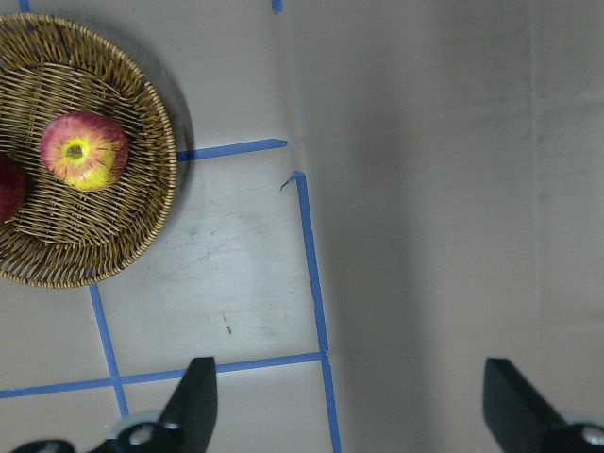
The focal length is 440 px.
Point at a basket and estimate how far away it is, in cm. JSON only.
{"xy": [70, 238], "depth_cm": 44.8}
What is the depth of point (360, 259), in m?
0.460
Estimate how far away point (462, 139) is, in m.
0.437
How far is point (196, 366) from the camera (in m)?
0.141
